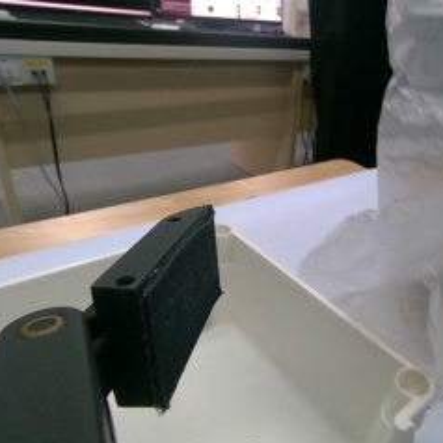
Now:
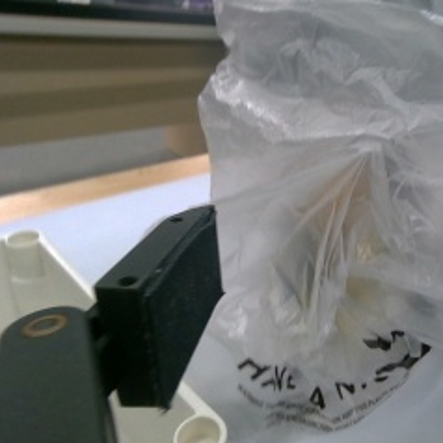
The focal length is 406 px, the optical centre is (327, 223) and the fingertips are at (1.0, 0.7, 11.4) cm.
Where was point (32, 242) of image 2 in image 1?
[226, 234]
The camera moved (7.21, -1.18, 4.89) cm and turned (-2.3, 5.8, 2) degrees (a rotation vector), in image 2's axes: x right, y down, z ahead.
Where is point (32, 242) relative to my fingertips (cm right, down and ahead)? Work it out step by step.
In image 1: (226, 234)
Lens distortion: small
Corrected for the turn = (226, 234) rotated by (2.3, -5.8, -2) degrees = (181, 222)
Disparity in x = 181 - 32 = 149 px
Pixels from centre = 181 - 327 = -146 px
Depth = (focal length × move right - pixels from centre × move ahead) / disparity = (406 × 7.21 - (-146) × 4.89) / 149 = (2927.26 - (-713.94)) / 149 = 3641.2 / 149 = 24.4 cm
Right of the camera ≈ -18.0 cm
Down from the camera ≈ 1.2 cm
From the fingertips = (right, down, depth) - fingertips = (-18.0, 1.2, 24.4) - (1.0, 0.7, 11.4) = (-19.0, 0.5, 13.0) cm
Would closing now pinch that exact spot? no
